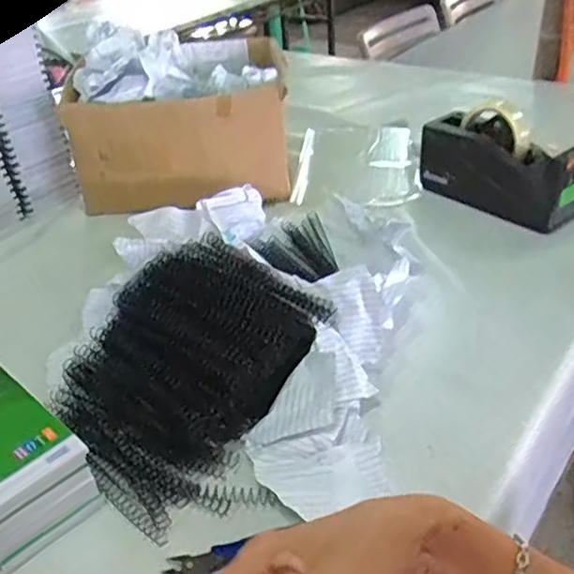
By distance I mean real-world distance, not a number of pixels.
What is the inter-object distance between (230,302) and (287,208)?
295 mm

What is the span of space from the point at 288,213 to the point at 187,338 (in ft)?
1.040

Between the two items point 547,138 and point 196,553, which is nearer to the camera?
point 196,553

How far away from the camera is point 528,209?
72.6cm

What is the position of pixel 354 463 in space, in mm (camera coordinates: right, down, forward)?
(51, 135, 465)

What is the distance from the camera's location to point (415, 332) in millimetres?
617

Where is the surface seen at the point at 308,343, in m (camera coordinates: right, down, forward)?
(0.018, 0.049, 0.525)

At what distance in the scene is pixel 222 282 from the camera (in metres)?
0.558

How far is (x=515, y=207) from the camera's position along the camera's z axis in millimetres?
738

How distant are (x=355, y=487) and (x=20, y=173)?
62.3 centimetres

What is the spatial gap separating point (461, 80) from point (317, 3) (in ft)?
5.575

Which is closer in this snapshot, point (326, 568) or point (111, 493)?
point (326, 568)

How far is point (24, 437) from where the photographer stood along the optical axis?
17.61 inches

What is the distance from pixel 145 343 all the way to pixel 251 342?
0.098 meters

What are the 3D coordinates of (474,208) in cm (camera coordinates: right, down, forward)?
(23.8, -10.0, 77.7)

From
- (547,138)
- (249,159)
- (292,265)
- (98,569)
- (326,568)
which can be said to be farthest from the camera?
(547,138)

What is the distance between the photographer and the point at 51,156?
2.717 feet

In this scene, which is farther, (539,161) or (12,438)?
(539,161)

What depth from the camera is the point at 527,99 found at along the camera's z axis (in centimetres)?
113.7

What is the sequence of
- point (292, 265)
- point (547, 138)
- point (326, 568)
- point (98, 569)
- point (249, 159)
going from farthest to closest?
point (547, 138) > point (249, 159) > point (292, 265) > point (98, 569) > point (326, 568)

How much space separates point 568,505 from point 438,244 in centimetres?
79.2

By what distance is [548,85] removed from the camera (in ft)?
3.683

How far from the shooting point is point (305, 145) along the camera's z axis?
938 mm
